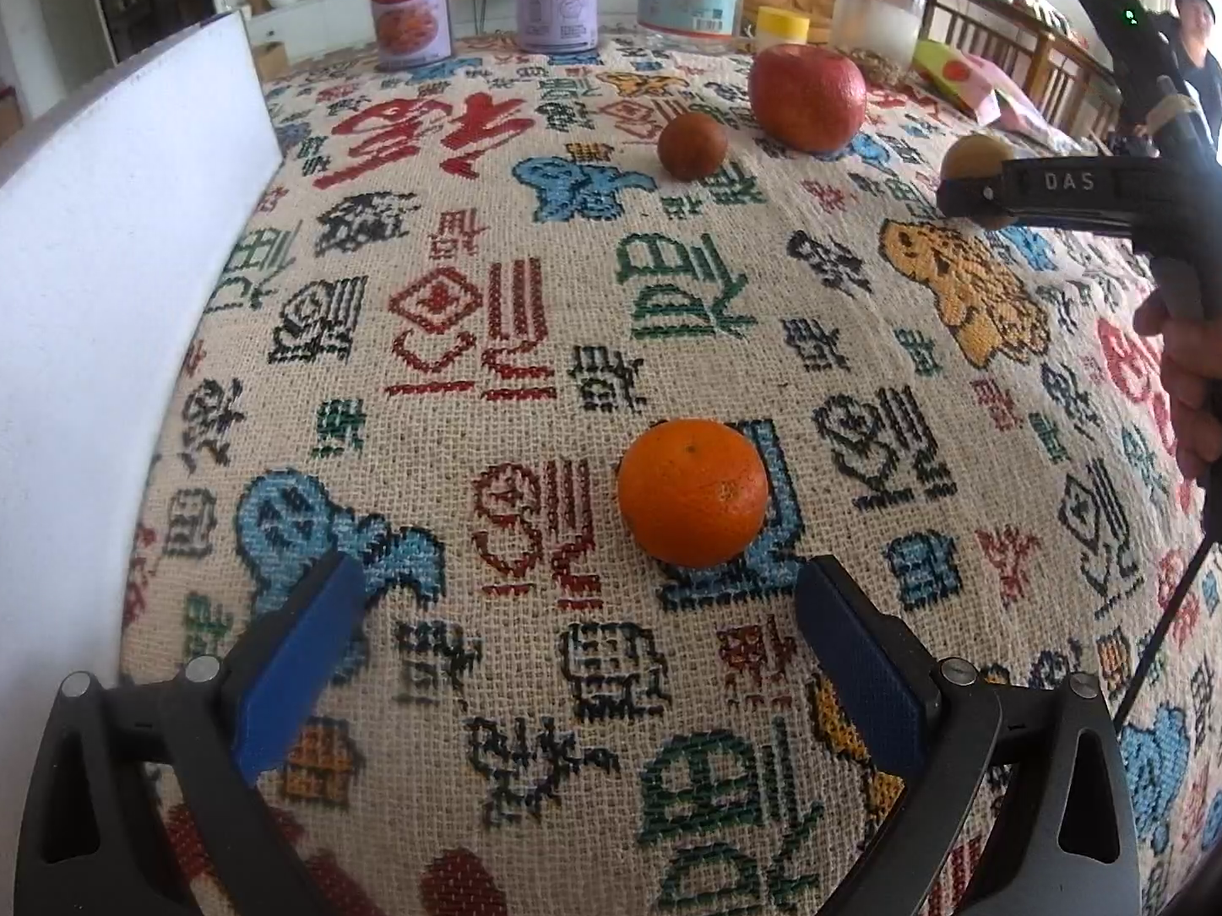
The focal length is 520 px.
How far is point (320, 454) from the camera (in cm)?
13.1
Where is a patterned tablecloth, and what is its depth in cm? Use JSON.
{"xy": [496, 324], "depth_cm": 15.9}
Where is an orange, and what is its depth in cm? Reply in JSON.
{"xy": [692, 490], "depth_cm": 9.9}
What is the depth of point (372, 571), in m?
0.113
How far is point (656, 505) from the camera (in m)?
0.101
